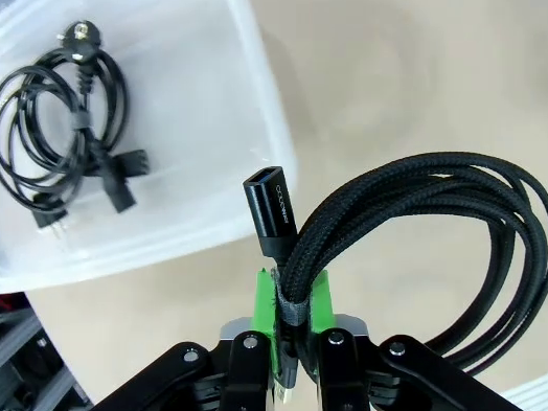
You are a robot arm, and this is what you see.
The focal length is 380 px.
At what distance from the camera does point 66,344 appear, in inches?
17.2 in.
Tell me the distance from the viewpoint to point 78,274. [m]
0.268 m.
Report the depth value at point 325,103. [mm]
315 mm.
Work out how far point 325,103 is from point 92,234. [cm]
27.6 cm.
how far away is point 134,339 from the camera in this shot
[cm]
41.5 cm.
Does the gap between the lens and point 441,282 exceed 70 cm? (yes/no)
No.
